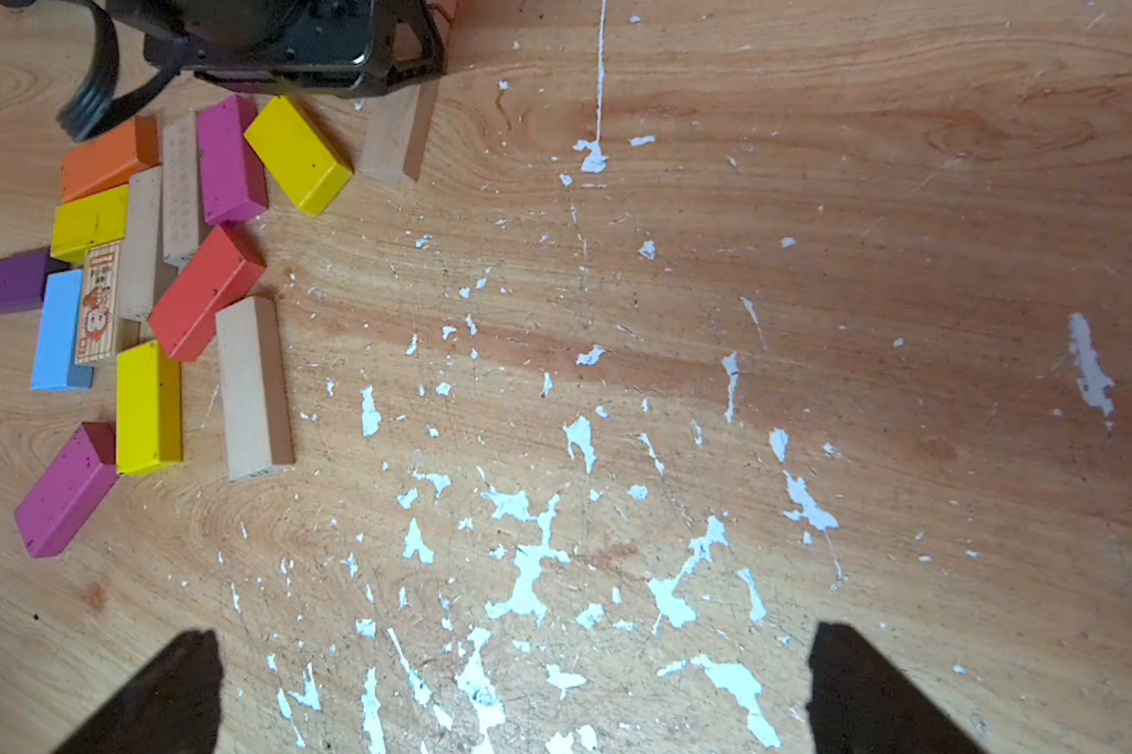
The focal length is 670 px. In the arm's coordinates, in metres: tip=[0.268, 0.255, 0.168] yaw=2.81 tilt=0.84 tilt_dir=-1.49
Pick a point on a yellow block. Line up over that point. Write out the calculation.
Yellow block: pixel (308, 170)
Spot straight below the gripper: (702, 566)
Error right in the picture ≈ -0.171 m
Error up in the picture ≈ 0.161 m
Picture right, in the arm's axes = (cos(yaw), sin(yaw)) = (cos(2.81), sin(2.81)) = (-0.946, 0.326)
Picture up, in the arm's axes = (-sin(yaw), cos(yaw)) = (-0.326, -0.946)
Move = error right · picture right + error up · picture up = -0.171 · (-0.946, 0.326) + 0.161 · (-0.326, -0.946) = (0.109, -0.208) m
Target = tip + move = (0.268, 0.255) + (0.109, -0.208) = (0.377, 0.047) m
Distance to move = √(0.109² + (-0.208)²) = 0.235 m
Lined up before the move (within 0.02 m)? 0.235 ≥ 0.02, so no
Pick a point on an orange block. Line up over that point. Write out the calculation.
Orange block: pixel (122, 154)
Spot straight below the gripper: (702, 566)
Error right in the picture ≈ -0.304 m
Error up in the picture ≈ 0.194 m
Picture right, in the arm's axes = (cos(yaw), sin(yaw)) = (cos(2.81), sin(2.81)) = (-0.946, 0.326)
Picture up, in the arm's axes = (-sin(yaw), cos(yaw)) = (-0.326, -0.946)
Move = error right · picture right + error up · picture up = -0.304 · (-0.946, 0.326) + 0.194 · (-0.326, -0.946) = (0.224, -0.283) m
Target = tip + move = (0.268, 0.255) + (0.224, -0.283) = (0.492, -0.028) m
Distance to move = √(0.224² + (-0.283)²) = 0.361 m
Lined up before the move (within 0.02 m)? 0.361 ≥ 0.02, so no
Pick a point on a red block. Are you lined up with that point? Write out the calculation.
Red block: pixel (221, 274)
Spot straight below the gripper: (702, 566)
Error right in the picture ≈ -0.218 m
Error up in the picture ≈ 0.118 m
Picture right, in the arm's axes = (cos(yaw), sin(yaw)) = (cos(2.81), sin(2.81)) = (-0.946, 0.326)
Picture up, in the arm's axes = (-sin(yaw), cos(yaw)) = (-0.326, -0.946)
Move = error right · picture right + error up · picture up = -0.218 · (-0.946, 0.326) + 0.118 · (-0.326, -0.946) = (0.168, -0.183) m
Target = tip + move = (0.268, 0.255) + (0.168, -0.183) = (0.436, 0.072) m
Distance to move = √(0.168² + (-0.183)²) = 0.248 m
Lined up (within 0.02 m)? 0.248 ≥ 0.02, so no
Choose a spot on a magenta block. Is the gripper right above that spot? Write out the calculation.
Magenta block: pixel (82, 474)
Spot straight below the gripper: (702, 566)
Error right in the picture ≈ -0.298 m
Error up in the picture ≈ 0.030 m
Picture right, in the arm's axes = (cos(yaw), sin(yaw)) = (cos(2.81), sin(2.81)) = (-0.946, 0.326)
Picture up, in the arm's axes = (-sin(yaw), cos(yaw)) = (-0.326, -0.946)
Move = error right · picture right + error up · picture up = -0.298 · (-0.946, 0.326) + 0.030 · (-0.326, -0.946) = (0.272, -0.126) m
Target = tip + move = (0.268, 0.255) + (0.272, -0.126) = (0.540, 0.129) m
Distance to move = √(0.272² + (-0.126)²) = 0.300 m
Lined up (within 0.02 m)? 0.300 ≥ 0.02, so no
